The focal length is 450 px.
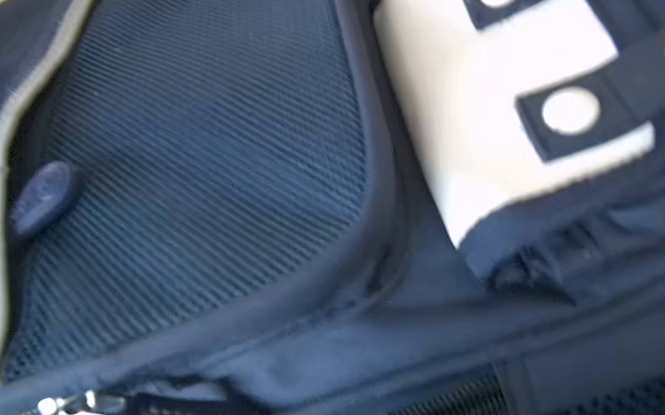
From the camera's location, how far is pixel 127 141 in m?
0.156

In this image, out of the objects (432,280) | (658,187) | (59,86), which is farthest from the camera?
(59,86)

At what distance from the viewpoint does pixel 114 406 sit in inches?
4.46

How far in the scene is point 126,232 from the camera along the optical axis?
0.431 ft

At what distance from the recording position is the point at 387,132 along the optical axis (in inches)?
4.60

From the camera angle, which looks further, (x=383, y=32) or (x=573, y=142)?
(x=383, y=32)

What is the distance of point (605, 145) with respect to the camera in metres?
0.092

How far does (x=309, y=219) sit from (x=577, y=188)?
0.202 feet

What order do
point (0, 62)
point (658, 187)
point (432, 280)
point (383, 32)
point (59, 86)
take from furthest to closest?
point (0, 62)
point (59, 86)
point (383, 32)
point (432, 280)
point (658, 187)

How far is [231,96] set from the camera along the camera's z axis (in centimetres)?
14.6

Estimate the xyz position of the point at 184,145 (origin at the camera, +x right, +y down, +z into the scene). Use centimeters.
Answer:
(-4.1, -1.6, 14.3)

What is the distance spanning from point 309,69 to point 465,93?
0.046 meters

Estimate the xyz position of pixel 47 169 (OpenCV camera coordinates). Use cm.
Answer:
(-8.2, -0.9, 15.3)

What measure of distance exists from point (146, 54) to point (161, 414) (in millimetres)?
122

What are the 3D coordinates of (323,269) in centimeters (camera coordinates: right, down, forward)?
(-0.1, 1.3, 10.1)

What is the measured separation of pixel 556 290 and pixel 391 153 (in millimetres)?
51

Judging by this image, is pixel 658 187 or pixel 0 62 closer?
pixel 658 187

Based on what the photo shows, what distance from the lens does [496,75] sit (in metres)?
0.117

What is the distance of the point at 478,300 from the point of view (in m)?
0.102

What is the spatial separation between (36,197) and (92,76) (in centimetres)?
6.0

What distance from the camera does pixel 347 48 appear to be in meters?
0.135

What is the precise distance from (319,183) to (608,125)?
6.8 centimetres

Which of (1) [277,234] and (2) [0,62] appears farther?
(2) [0,62]
